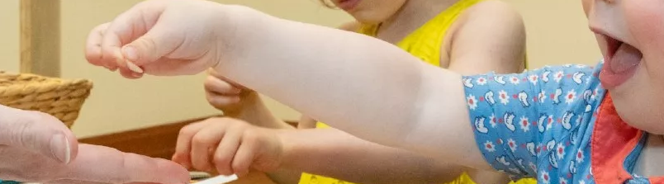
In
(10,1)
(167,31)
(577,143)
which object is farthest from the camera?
(10,1)

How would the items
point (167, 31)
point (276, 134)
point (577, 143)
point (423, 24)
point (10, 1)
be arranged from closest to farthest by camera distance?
1. point (167, 31)
2. point (577, 143)
3. point (276, 134)
4. point (423, 24)
5. point (10, 1)

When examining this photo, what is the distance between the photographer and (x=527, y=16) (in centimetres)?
230

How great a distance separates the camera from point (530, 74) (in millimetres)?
940

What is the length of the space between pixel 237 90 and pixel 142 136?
1.69 m

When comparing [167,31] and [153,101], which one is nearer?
[167,31]

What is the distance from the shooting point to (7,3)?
2.39 metres

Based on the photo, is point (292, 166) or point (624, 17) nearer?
point (624, 17)

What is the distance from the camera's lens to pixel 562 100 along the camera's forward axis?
35.9 inches

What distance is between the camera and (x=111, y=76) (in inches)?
106

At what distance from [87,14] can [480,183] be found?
160 cm

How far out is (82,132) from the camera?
263 cm

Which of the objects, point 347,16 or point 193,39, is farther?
point 347,16

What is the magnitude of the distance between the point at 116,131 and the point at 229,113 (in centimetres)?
157

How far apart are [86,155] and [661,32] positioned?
1.43ft

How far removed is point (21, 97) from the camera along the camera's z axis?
1175 mm

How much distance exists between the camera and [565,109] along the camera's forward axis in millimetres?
903

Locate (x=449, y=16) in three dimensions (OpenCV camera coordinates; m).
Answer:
(0.15, -0.10, 1.34)

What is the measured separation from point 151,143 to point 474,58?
181 cm

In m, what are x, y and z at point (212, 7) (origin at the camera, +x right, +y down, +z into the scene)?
(-0.09, -0.07, 0.78)

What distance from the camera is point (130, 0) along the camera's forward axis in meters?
2.70

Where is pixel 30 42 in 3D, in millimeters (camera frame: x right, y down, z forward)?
(-537, -89, 1742)

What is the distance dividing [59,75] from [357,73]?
1.09m
